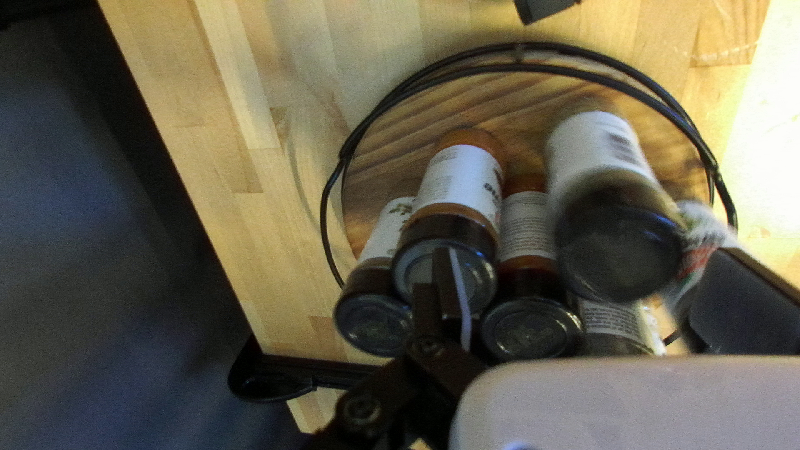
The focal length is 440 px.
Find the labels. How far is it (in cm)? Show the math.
Position in the image: (458, 181)
Endpoints: (425, 174), (500, 191)
Apparent size = √((500 − 425)² + (191 − 174)²) = 77 px
Real size ≈ 3.9 cm
Depth = focal length × real size ÷ apparent size = 440 × 3.9 ÷ 77 = 22.3 cm
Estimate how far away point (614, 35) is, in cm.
23.0
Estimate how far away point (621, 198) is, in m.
0.159
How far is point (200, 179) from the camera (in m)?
0.356
